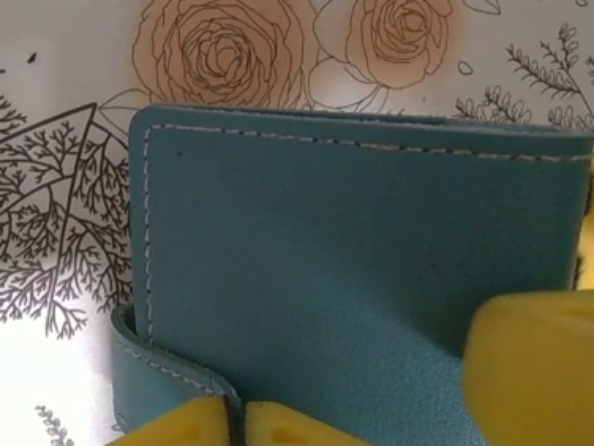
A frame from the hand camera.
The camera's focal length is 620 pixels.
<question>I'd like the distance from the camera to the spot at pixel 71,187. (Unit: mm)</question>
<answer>About 117 mm.</answer>
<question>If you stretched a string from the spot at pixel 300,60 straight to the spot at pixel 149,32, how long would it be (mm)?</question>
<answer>About 33 mm.</answer>
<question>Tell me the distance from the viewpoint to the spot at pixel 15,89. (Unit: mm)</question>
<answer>About 109 mm.</answer>
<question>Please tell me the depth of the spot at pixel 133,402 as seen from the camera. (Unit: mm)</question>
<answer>About 121 mm.</answer>
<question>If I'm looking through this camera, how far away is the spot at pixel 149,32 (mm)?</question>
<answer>About 117 mm.</answer>
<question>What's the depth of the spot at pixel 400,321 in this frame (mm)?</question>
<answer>About 89 mm.</answer>
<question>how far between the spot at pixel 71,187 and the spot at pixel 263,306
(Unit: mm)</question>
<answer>About 48 mm.</answer>
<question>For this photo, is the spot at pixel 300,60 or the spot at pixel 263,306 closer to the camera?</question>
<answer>The spot at pixel 263,306.</answer>
